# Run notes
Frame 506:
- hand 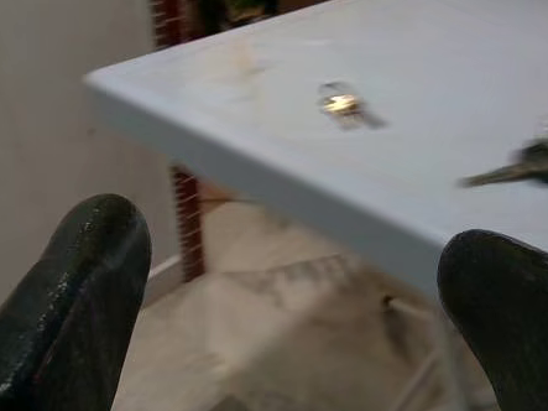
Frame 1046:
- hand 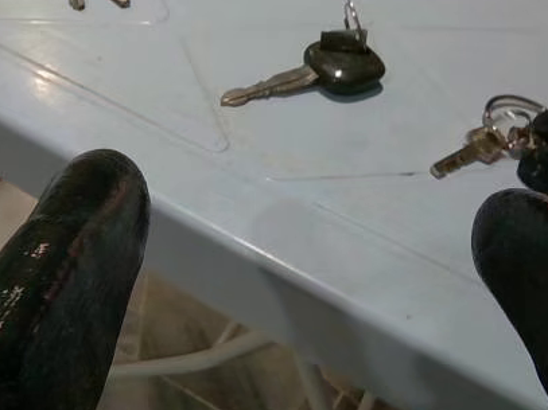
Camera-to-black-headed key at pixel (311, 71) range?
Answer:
Close to 9.9 inches.
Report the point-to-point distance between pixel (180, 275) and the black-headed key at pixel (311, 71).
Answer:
Somewhere around 4.3 inches.
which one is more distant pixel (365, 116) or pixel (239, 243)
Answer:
Probably pixel (365, 116).
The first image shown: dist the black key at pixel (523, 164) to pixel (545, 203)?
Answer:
1.5 inches
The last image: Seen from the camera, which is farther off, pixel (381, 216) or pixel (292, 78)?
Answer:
Pixel (292, 78) is the farther one.
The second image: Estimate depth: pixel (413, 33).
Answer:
Around 11.7 inches.
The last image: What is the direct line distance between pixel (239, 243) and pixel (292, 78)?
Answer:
That's roughly 3.8 inches.
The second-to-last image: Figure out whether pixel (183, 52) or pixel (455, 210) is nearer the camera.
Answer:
Pixel (455, 210) is nearer.
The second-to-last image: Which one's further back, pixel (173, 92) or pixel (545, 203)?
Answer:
Pixel (173, 92), I'd say.
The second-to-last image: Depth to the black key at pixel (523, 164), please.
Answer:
13.3 inches from the camera.
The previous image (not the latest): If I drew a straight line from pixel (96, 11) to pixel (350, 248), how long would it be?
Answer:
It's about 29.1 inches.
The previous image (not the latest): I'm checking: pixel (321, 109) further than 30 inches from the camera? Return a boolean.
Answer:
false
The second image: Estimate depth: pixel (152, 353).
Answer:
Pixel (152, 353) sits about 36.6 inches away.
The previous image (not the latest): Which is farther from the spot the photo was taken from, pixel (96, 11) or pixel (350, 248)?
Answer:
Pixel (96, 11), it's more distant.
